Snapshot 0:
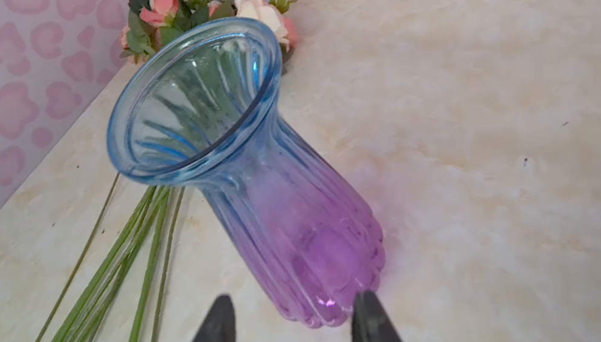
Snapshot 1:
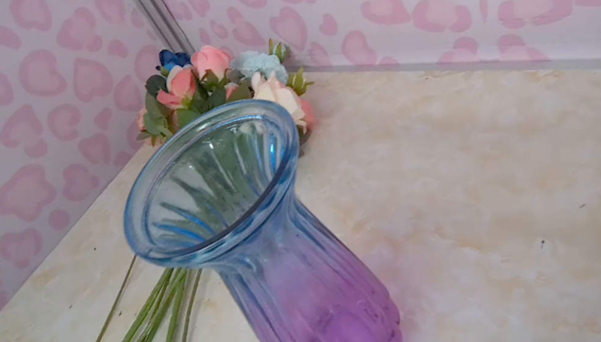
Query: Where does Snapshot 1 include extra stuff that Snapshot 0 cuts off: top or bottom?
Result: top
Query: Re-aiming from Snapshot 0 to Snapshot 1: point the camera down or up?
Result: up
